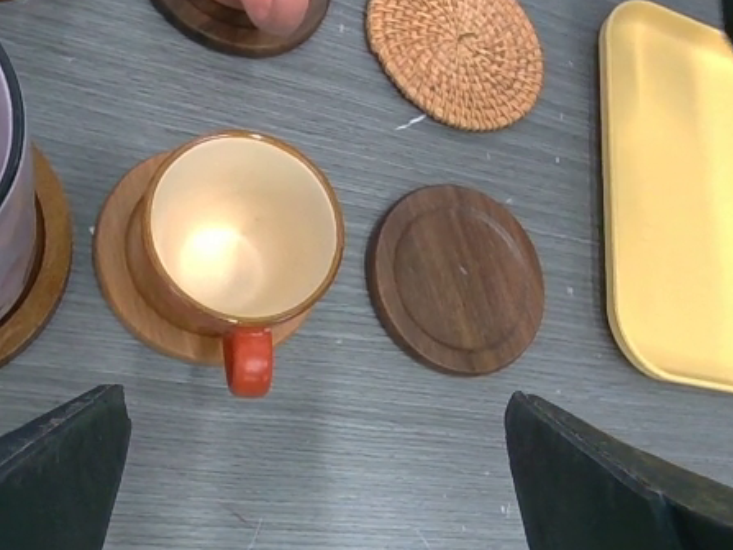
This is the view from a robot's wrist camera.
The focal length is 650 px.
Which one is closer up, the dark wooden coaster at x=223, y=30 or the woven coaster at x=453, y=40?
The closer one is the dark wooden coaster.
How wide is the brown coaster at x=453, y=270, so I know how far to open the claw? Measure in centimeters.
About 8.8cm.
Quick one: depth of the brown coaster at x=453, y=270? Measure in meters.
0.291m, roughly.
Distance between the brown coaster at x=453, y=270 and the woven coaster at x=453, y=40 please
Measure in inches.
That's roughly 4.8in.
